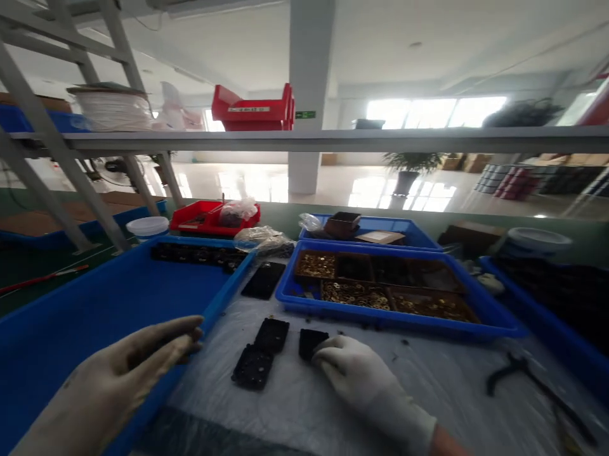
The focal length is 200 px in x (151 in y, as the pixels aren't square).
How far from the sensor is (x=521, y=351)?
1.337 feet

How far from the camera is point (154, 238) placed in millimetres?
634

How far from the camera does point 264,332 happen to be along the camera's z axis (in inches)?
15.00

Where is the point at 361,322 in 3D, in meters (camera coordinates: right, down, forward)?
(0.118, 0.265, 0.434)

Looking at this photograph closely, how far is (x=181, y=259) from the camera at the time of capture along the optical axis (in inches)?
24.28

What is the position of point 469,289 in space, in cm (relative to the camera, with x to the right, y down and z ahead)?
(37.5, 18.8, 49.6)

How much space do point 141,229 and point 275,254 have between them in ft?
1.64

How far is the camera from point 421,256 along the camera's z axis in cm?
62.4

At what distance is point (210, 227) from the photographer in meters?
0.76

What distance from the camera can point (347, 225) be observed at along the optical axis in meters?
0.78

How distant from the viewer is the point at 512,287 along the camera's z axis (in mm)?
494

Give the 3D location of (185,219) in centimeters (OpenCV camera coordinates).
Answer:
(-53.2, -4.8, 83.6)

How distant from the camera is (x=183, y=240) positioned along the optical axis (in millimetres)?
643
